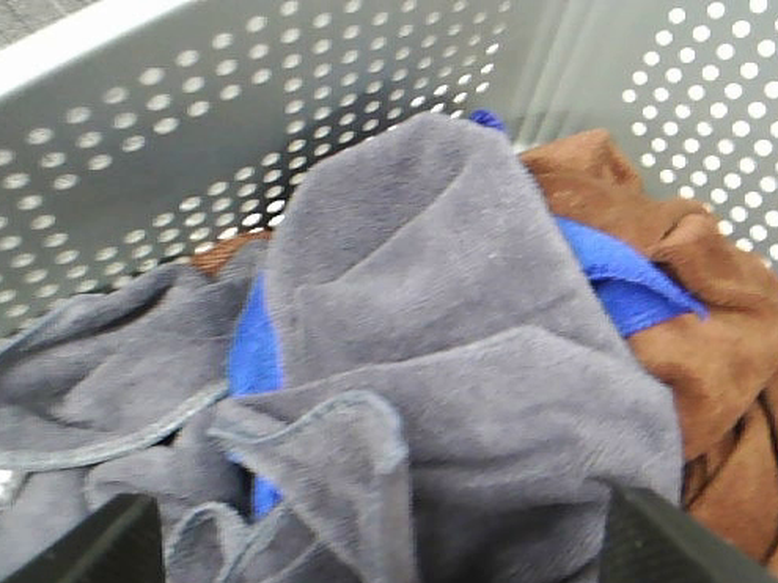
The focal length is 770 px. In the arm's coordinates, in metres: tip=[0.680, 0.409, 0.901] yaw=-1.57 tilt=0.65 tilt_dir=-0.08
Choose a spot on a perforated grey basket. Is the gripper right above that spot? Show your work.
Perforated grey basket: at (140, 132)
Where the gripper would land: (352, 556)
Offset right in the image ≈ -0.060 m
Offset up in the image ≈ 0.108 m
Image right, in the arm's axes = (cos(yaw), sin(yaw)) = (cos(-1.57), sin(-1.57)) = (0.001, -1.000)
Image up, in the arm's axes = (-sin(yaw), cos(yaw)) = (1.000, 0.001)
Move = offset right · image right + offset up · image up = -0.060 · (0.001, -1.000) + 0.108 · (1.000, 0.001) = (0.108, 0.060) m
Goal = tip + move = (0.680, 0.409) + (0.108, 0.060) = (0.788, 0.469) m
Distance to move = √(0.108² + 0.060²) = 0.124 m
Lined up (within 0.02 m)? 0.124 ≥ 0.02, so no
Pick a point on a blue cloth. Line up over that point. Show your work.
Blue cloth: at (252, 365)
Where the gripper would land: (352, 556)
Offset right in the image ≈ -0.031 m
Offset up in the image ≈ 0.057 m
Image right, in the arm's axes = (cos(yaw), sin(yaw)) = (cos(-1.57), sin(-1.57)) = (0.001, -1.000)
Image up, in the arm's axes = (-sin(yaw), cos(yaw)) = (1.000, 0.001)
Move = offset right · image right + offset up · image up = -0.031 · (0.001, -1.000) + 0.057 · (1.000, 0.001) = (0.057, 0.031) m
Goal = tip + move = (0.680, 0.409) + (0.057, 0.031) = (0.737, 0.440) m
Distance to move = √(0.057² + 0.031²) = 0.065 m
Lined up already (within 0.02 m)? 0.065 ≥ 0.02, so no
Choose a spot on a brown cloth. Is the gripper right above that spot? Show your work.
Brown cloth: at (737, 368)
Where the gripper would land: (352, 556)
Offset right in the image ≈ 0.117 m
Offset up in the image ≈ 0.058 m
Image right, in the arm's axes = (cos(yaw), sin(yaw)) = (cos(-1.57), sin(-1.57)) = (0.001, -1.000)
Image up, in the arm's axes = (-sin(yaw), cos(yaw)) = (1.000, 0.001)
Move = offset right · image right + offset up · image up = 0.117 · (0.001, -1.000) + 0.058 · (1.000, 0.001) = (0.058, -0.117) m
Goal = tip + move = (0.680, 0.409) + (0.058, -0.117) = (0.738, 0.292) m
Distance to move = √(0.058² + (-0.117)²) = 0.131 m
Lined up (within 0.02 m)? 0.131 ≥ 0.02, so no
